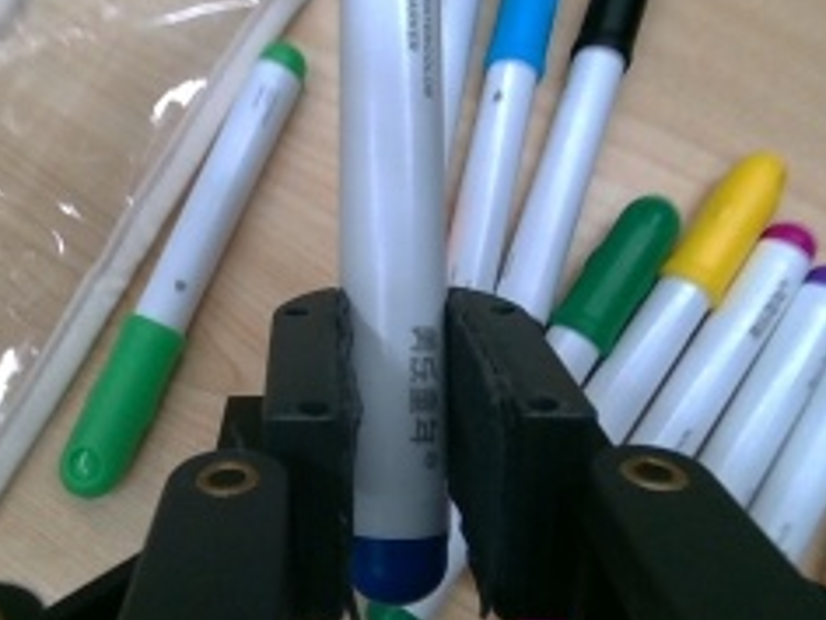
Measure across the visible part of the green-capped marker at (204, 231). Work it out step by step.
Actual size: about 13.4 cm
Opposite edges: (81, 491), (293, 45)
Apparent size = sqrt((293 - 81)^2 + (491 - 45)^2) = 494 px
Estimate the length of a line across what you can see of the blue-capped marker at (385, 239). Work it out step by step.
Actual size: about 1.4 cm
Opposite edges: (341, 239), (442, 239)
Apparent size = 442 - 341 = 101 px
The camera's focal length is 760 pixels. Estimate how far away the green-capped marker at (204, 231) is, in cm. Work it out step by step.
Distance from the camera = focal length * actual size / apparent size = 760 * 13.4 / 494 = 20.6 cm
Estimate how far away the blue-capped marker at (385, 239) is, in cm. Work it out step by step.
Distance from the camera = focal length * actual size / apparent size = 760 * 1.4 / 101 = 10.5 cm
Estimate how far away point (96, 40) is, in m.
0.23
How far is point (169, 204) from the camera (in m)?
0.21
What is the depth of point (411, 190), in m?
0.10
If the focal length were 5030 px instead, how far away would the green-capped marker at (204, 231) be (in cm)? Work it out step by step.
Distance from the camera = focal length * actual size / apparent size = 5030 * 13.4 / 494 = 136.4 cm
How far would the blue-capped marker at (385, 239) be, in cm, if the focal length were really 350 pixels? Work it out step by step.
Distance from the camera = focal length * actual size / apparent size = 350 * 1.4 / 101 = 4.9 cm
